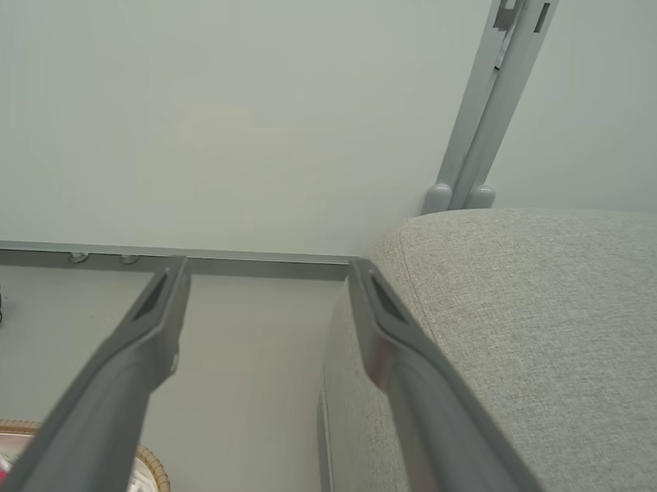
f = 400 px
Pixel (190,245) — depth? Roughly is fine. Answer: 0.69 metres
Pixel (401,42) — depth? Roughly is fine. Answer: 0.54 metres
Pixel (227,411) — depth? Roughly is fine. Answer: 0.55 metres
Pixel (150,18) — depth? Roughly is fine. Answer: 0.47 metres
Pixel (260,343) — depth? Roughly is fine. Answer: 0.65 metres
Pixel (311,412) — depth? Roughly is fine. Answer: 0.58 metres
